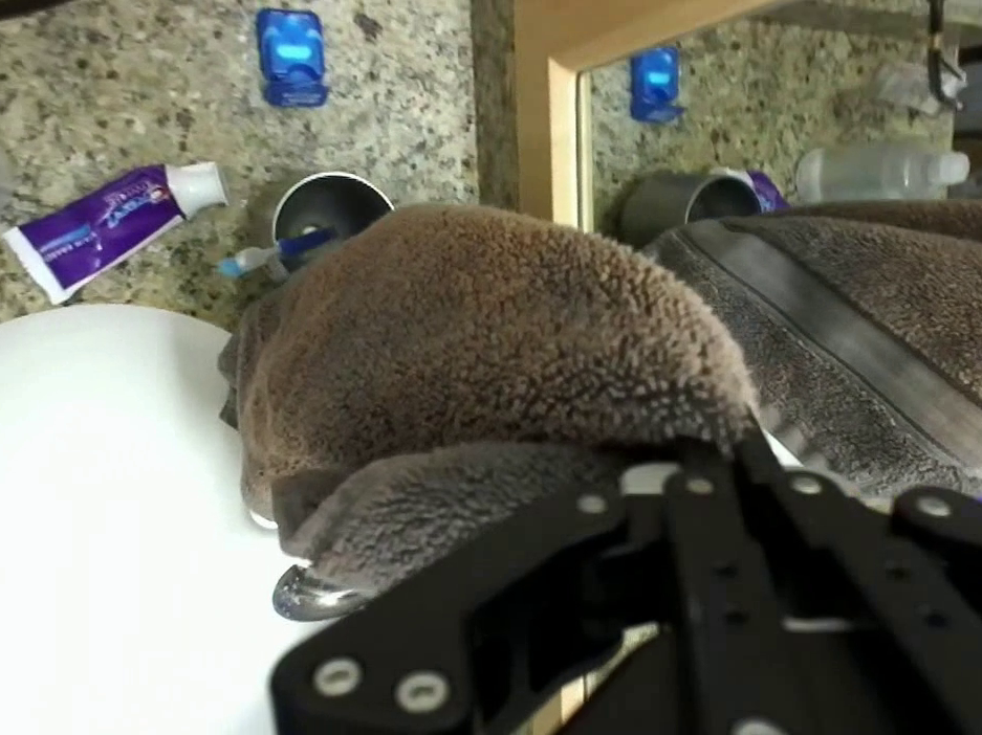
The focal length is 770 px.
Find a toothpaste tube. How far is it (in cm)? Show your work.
Pixel: (88, 236)
Edge pixels: (28, 270), (207, 162)
Span in pixels = sqrt((207 - 28)**2 + (270 - 162)**2) = 209 px
Actual span ~ 13.2 cm
Depth = focal length * actual span / span in pixels = 770 * 13.2 / 209 = 48.6 cm
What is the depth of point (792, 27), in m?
0.791
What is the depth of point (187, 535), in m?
0.569
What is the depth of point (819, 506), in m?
0.121
